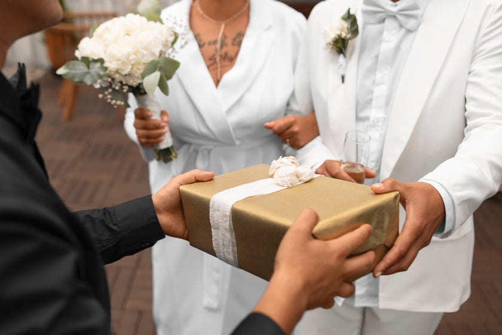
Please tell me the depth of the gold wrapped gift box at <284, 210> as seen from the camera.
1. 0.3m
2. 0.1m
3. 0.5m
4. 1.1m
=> 4. 1.1m
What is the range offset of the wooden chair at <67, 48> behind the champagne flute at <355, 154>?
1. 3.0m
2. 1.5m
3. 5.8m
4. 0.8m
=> 1. 3.0m
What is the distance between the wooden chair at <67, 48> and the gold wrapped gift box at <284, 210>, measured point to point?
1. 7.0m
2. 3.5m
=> 2. 3.5m
